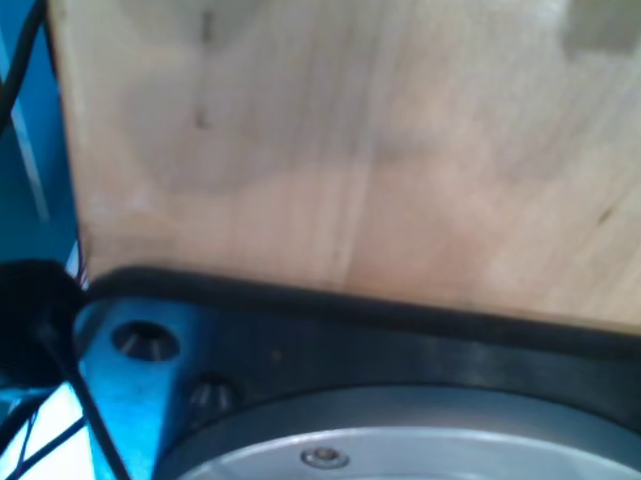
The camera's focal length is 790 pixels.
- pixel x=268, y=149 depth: 9.7 centimeters
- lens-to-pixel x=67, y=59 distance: 9.0 centimeters
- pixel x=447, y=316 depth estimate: 11.7 centimeters
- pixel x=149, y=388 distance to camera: 12.9 centimeters
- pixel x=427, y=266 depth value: 11.1 centimeters
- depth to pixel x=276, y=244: 10.9 centimeters
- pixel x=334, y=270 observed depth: 11.2 centimeters
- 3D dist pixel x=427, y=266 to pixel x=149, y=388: 5.1 centimeters
